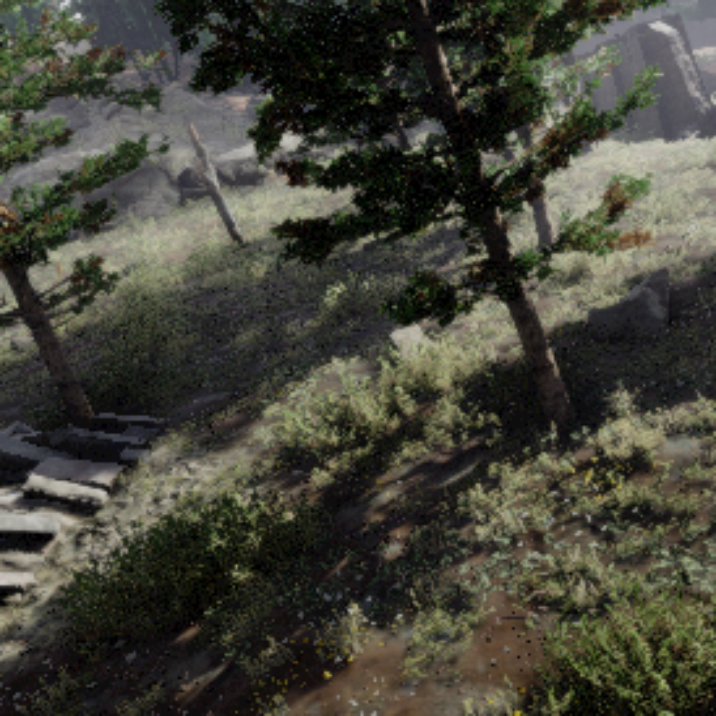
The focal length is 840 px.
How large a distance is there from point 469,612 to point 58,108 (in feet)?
272

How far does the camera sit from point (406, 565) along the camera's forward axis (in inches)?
317

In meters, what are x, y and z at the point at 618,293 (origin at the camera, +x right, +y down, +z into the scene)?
(4.83, -1.17, 14.90)

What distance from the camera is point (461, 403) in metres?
11.4

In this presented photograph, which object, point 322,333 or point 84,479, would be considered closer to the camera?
point 84,479

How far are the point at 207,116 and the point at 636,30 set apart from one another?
46.2m

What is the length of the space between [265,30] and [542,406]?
208 inches

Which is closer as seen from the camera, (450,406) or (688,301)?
(450,406)

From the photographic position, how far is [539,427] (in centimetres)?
982

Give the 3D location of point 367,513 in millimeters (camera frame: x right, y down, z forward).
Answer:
(158, 1782, 9518)

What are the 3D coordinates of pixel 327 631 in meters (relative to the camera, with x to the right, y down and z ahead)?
(-0.22, 2.44, 7.47)

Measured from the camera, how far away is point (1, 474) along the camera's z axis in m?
13.6

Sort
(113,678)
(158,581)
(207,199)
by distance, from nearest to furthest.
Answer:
1. (113,678)
2. (158,581)
3. (207,199)

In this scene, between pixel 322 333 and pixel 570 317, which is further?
pixel 322 333

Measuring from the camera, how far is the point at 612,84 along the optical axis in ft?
122

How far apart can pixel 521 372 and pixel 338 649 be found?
5.02 m

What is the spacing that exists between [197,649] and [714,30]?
79255mm

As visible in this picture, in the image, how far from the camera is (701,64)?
49253mm

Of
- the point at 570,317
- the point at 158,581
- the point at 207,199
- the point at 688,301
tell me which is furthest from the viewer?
the point at 207,199

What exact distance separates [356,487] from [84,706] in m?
3.63

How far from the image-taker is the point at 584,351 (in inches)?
482

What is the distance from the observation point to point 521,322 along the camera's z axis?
9620mm

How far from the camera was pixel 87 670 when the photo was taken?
350 inches
